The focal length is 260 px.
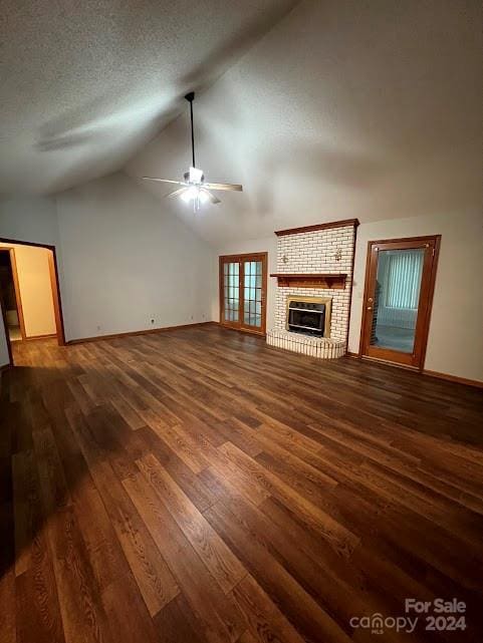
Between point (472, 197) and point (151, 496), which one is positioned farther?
point (472, 197)

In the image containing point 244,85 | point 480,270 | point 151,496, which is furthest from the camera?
point 480,270

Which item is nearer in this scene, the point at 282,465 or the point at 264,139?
the point at 282,465

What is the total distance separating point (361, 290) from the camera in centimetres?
457

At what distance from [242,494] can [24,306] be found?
20.3 ft

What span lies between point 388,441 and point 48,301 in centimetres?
686

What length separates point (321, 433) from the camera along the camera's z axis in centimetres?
246

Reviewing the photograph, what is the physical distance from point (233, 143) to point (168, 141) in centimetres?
121

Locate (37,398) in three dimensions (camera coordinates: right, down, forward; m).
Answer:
(-2.50, 0.95, 3.13)

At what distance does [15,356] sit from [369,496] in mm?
5895

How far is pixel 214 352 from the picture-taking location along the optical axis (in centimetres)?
506

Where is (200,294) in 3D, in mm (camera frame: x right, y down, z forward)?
(-1226, -807, 7609)

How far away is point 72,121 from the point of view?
7.52ft

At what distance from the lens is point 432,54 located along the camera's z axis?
2.04 m

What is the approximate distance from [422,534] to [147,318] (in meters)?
6.32

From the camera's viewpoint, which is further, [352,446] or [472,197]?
[472,197]

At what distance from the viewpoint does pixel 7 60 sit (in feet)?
4.45

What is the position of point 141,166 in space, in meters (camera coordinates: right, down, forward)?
(-2.06, -3.19, 5.24)

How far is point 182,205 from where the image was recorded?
609 cm

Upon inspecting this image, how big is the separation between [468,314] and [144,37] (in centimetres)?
459

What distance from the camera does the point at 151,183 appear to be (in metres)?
5.84

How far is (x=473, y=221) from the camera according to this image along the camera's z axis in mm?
3412

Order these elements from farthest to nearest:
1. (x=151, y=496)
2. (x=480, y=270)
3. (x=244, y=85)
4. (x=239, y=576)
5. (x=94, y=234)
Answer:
(x=94, y=234) > (x=480, y=270) > (x=244, y=85) > (x=151, y=496) > (x=239, y=576)
